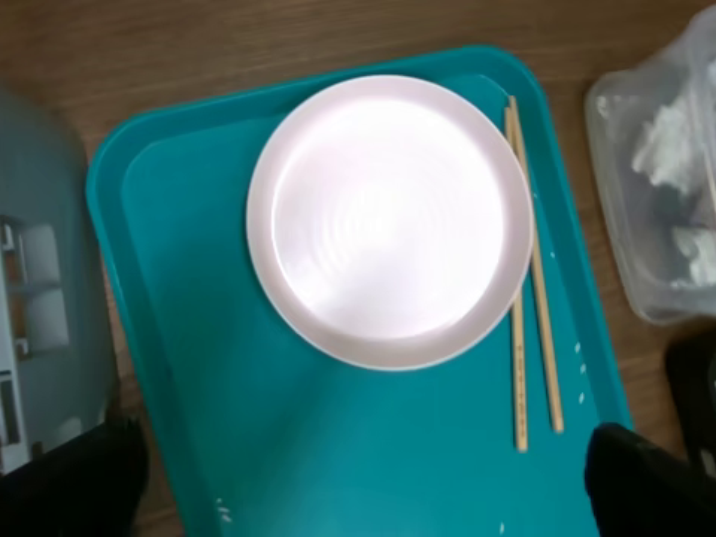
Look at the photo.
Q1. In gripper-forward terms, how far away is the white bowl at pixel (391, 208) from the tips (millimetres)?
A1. Roughly 235 mm ahead of the tips.

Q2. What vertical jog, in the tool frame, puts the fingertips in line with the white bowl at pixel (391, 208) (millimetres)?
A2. Go 33 mm down.

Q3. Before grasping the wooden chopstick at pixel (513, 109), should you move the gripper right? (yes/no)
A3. Yes.

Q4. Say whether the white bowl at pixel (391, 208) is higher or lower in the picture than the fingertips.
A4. In the picture, the white bowl at pixel (391, 208) appears higher than the fingertips.

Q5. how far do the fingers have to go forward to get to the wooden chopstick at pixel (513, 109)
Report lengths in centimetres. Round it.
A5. Something like 29 cm.

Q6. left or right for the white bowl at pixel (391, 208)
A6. Right.

